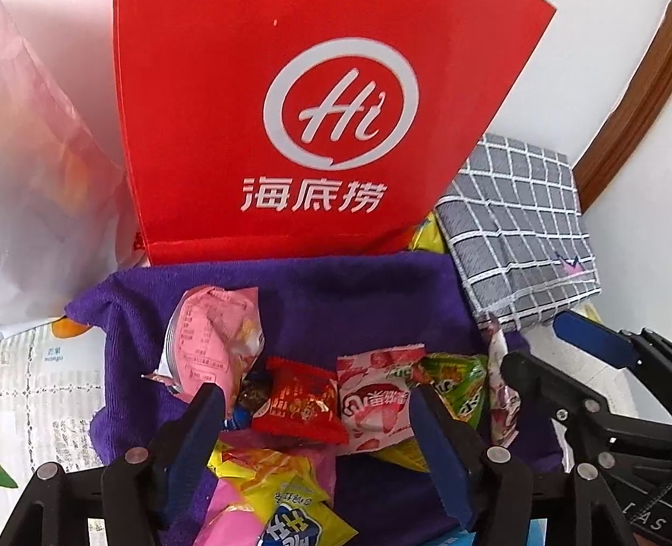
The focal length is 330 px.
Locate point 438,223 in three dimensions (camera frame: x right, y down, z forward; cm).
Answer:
(9.9, -4.9, 30.9)

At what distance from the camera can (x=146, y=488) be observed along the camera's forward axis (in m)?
0.058

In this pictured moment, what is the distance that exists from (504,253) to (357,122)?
21.1cm

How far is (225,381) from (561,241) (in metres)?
0.462

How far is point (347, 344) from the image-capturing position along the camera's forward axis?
25.2 centimetres

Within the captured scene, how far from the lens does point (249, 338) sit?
0.187 m

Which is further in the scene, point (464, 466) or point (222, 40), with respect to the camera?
point (222, 40)

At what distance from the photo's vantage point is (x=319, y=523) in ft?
0.439

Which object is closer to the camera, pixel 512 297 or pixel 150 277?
pixel 150 277

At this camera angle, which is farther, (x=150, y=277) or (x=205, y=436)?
(x=150, y=277)

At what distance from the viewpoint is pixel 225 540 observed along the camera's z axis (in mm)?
102

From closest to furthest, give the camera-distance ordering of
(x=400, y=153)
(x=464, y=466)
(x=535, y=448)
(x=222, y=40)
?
1. (x=464, y=466)
2. (x=222, y=40)
3. (x=400, y=153)
4. (x=535, y=448)

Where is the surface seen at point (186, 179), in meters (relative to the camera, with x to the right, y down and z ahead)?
(-0.083, -0.054, 0.167)

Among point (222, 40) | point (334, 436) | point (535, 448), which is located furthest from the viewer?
point (535, 448)

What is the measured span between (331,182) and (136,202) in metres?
0.121

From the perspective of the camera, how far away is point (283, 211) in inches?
8.49

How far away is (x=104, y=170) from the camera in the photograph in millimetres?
180

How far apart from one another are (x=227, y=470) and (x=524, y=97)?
0.493m

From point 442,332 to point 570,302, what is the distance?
191 mm

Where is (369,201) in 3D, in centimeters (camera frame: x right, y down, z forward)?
(2.4, -5.0, 23.0)

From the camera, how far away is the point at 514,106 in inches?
13.80

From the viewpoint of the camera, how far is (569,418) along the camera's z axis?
0.098 metres

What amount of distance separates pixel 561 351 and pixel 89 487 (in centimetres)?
45.3
